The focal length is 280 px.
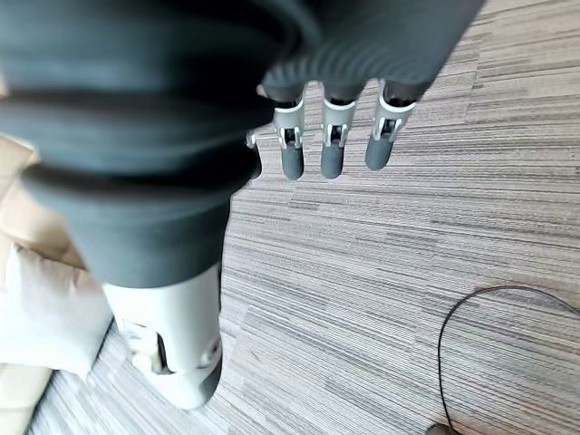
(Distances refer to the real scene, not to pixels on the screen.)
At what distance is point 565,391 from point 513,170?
0.400m

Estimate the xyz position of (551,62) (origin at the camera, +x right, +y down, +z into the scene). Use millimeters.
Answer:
(597, -367, 610)

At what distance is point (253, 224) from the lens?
93.3cm

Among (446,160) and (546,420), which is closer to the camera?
(546,420)

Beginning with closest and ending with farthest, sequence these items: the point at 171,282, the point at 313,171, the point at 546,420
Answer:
the point at 171,282, the point at 546,420, the point at 313,171

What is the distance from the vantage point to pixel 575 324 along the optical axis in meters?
0.447

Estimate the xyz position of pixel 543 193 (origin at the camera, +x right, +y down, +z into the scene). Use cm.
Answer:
(50.0, -7.1, 53.7)

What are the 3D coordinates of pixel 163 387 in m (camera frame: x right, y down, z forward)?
(-0.034, 0.047, 0.086)

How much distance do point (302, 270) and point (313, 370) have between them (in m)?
0.241

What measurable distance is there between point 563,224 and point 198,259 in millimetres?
686

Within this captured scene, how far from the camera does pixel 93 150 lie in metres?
0.045

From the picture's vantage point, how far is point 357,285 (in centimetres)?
66.8

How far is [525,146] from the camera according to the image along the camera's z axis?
1.909ft

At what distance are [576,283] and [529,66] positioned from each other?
491 millimetres

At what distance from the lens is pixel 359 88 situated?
0.114 meters

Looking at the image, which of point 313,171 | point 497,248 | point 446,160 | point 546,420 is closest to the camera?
point 546,420

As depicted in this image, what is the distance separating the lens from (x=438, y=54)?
7.7cm

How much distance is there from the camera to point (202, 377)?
0.275 feet

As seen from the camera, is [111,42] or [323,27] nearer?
[111,42]

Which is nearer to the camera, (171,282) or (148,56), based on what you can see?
(148,56)

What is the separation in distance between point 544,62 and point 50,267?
1577mm

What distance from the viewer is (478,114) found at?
0.659 m

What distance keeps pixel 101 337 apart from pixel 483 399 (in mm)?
1212
